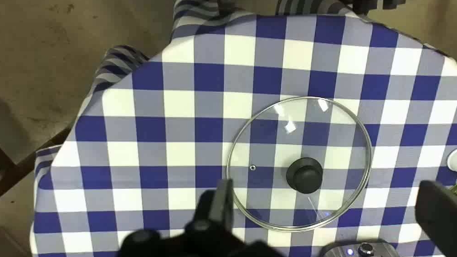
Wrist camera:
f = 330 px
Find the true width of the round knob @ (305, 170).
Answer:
About 5.9cm.
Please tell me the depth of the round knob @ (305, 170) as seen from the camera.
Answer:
52.2cm from the camera.
